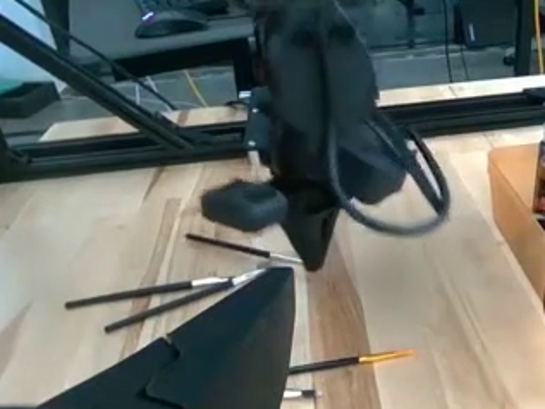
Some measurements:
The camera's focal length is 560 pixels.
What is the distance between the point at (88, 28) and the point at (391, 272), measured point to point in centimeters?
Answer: 89.3 cm
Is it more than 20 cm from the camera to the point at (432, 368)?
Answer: yes
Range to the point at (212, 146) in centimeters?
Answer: 71.3 cm
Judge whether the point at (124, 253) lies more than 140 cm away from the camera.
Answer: no
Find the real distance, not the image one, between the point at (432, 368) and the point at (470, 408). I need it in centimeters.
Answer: 4.0 cm
